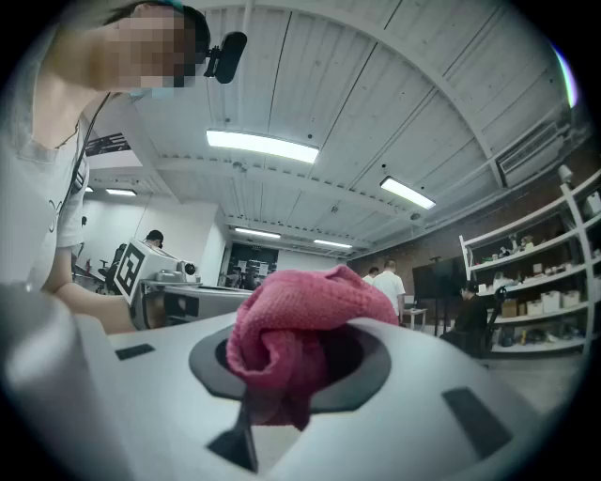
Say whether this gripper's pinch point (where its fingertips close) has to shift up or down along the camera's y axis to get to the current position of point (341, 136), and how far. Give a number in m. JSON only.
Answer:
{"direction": "up", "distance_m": 1.353}

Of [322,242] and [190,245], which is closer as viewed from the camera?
[190,245]

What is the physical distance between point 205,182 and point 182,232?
1251 mm

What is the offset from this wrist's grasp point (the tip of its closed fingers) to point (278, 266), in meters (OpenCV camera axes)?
(-0.552, 0.784, 4.308)

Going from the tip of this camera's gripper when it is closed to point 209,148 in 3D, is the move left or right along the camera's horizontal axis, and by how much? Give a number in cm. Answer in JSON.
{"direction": "left", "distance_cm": 132.4}

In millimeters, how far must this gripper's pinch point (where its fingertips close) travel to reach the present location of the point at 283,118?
1953

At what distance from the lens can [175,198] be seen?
2.676m

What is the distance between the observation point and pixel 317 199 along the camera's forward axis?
289.5 centimetres

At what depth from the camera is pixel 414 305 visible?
99.90 inches

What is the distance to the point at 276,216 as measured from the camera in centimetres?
375.3

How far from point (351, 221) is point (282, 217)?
1.857 meters

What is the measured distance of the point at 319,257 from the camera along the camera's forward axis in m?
4.891

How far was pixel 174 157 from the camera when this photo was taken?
1.848 metres

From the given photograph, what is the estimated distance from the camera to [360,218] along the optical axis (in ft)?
11.225

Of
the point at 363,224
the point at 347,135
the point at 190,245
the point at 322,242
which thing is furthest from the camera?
the point at 322,242

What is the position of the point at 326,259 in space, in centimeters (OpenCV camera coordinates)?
(105.5, 69.9, 488.2)

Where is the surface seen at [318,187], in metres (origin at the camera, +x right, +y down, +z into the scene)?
(0.385, -0.891, 2.317)

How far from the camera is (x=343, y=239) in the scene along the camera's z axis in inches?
182.49

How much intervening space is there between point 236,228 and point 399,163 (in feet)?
12.380

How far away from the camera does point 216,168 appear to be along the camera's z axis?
6.548 ft

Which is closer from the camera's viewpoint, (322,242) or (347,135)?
(347,135)

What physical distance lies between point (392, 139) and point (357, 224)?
98.96 inches

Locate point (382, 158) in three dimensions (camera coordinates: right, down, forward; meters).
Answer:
(1.245, -1.175, 1.699)

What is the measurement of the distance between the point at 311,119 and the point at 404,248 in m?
4.024

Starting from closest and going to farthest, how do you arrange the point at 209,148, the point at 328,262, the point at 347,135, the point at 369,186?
the point at 347,135 < the point at 209,148 < the point at 369,186 < the point at 328,262

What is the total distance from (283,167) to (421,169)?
2.233 meters

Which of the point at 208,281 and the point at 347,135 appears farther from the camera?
the point at 208,281
